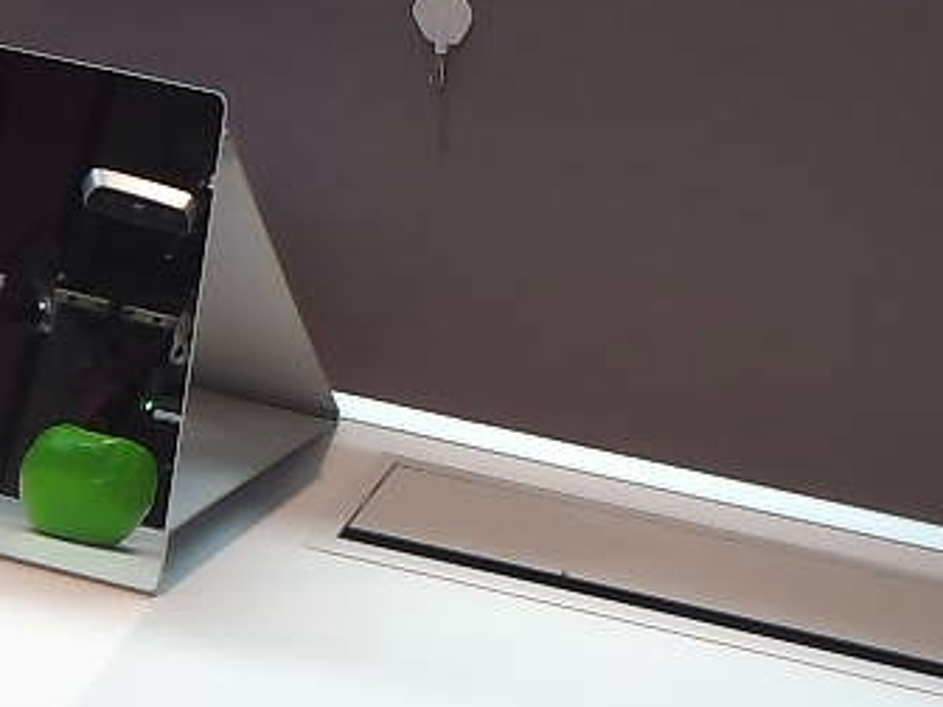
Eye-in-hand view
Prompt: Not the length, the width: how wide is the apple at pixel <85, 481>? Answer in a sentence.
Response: The apple at pixel <85, 481> is approximately 2.5in in width.

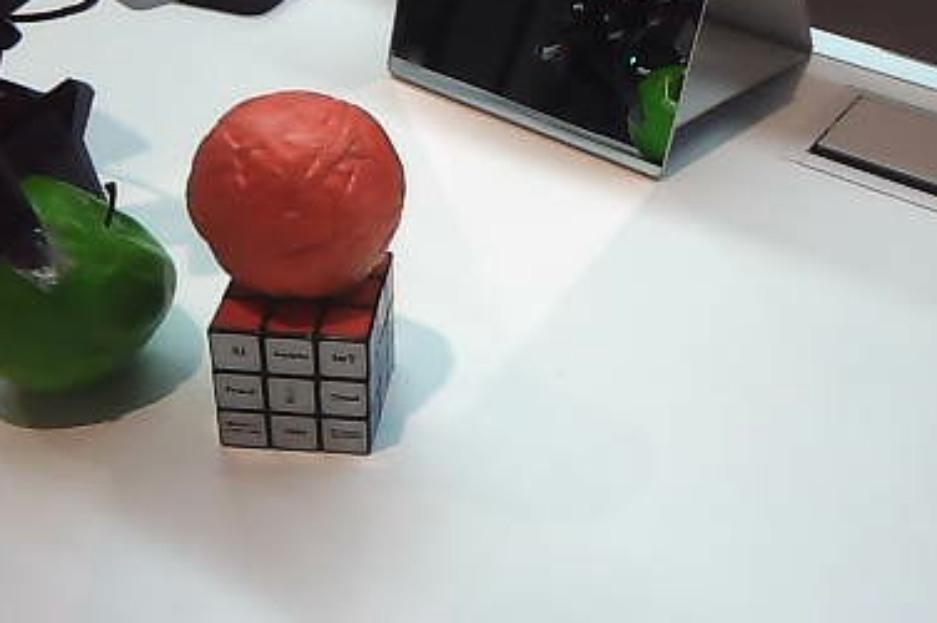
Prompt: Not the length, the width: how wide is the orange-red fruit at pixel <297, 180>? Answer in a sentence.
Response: The orange-red fruit at pixel <297, 180> is approximately 2.9in in width.

